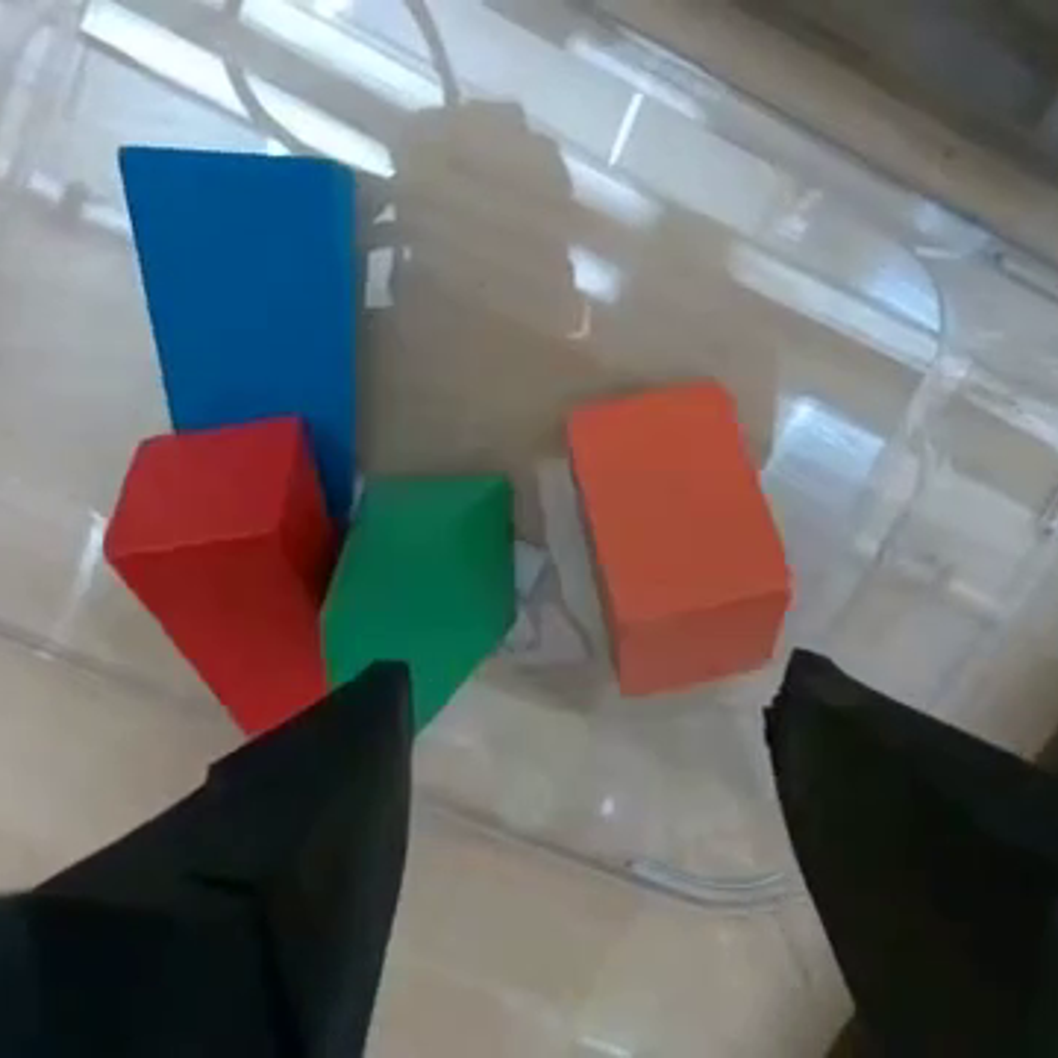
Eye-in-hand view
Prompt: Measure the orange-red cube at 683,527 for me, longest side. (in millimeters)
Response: 51 millimetres

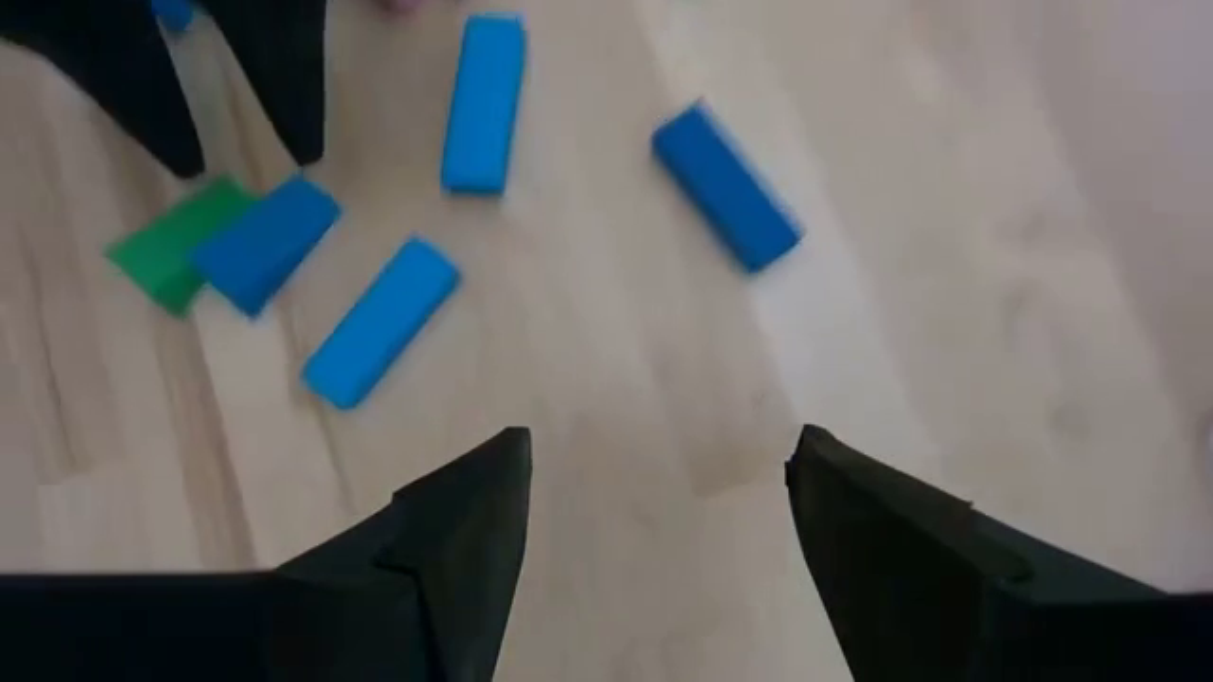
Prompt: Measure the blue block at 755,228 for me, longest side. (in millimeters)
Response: 72 millimetres

